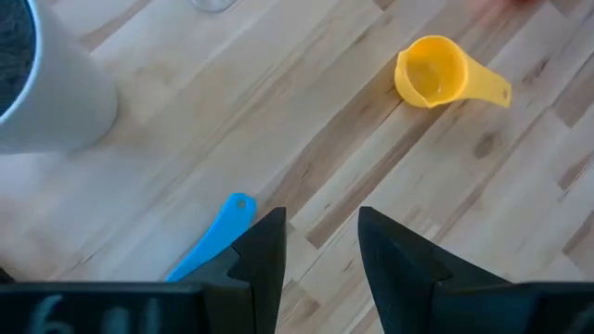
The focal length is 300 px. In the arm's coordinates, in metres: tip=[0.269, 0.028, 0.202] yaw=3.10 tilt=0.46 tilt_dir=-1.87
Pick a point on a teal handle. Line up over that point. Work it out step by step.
Teal handle: pixel (215, 235)
Going straight down, the gripper lands at: (283, 207)
Gap right in the picture ≈ -0.067 m
Gap up in the picture ≈ -0.027 m
Picture right, in the arm's axes = (cos(yaw), sin(yaw)) = (cos(3.10), sin(3.10)) = (-0.999, 0.042)
Picture up, in the arm's axes = (-sin(yaw), cos(yaw)) = (-0.042, -0.999)
Move = gap right * picture right + gap up * picture up = -0.067 * (-0.999, 0.042) + (-0.027) * (-0.042, -0.999) = (0.068, 0.024) m
Target = tip + move = (0.269, 0.028) + (0.068, 0.024) = (0.337, 0.052) m
Length of the move = sqrt(0.068^2 + 0.024^2) = 0.072 m
Lined up before the move (within 0.02 m)? 0.072 >= 0.02, so no
